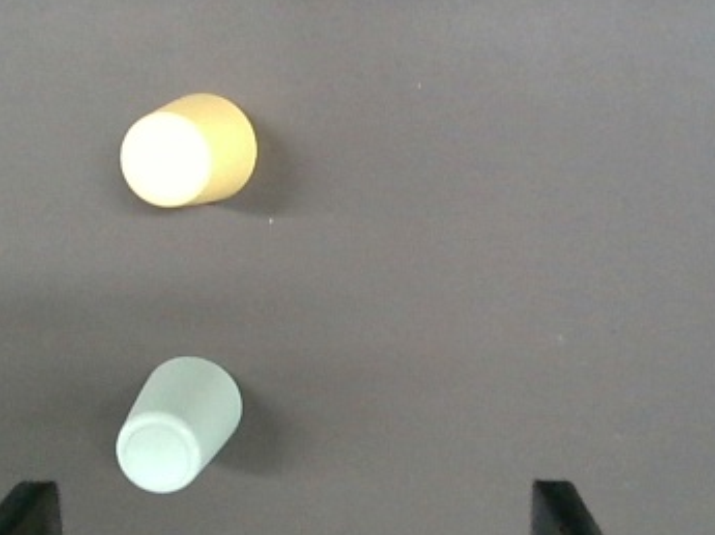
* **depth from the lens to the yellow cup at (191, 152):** 48.2 centimeters
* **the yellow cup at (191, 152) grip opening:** 6.4 centimeters
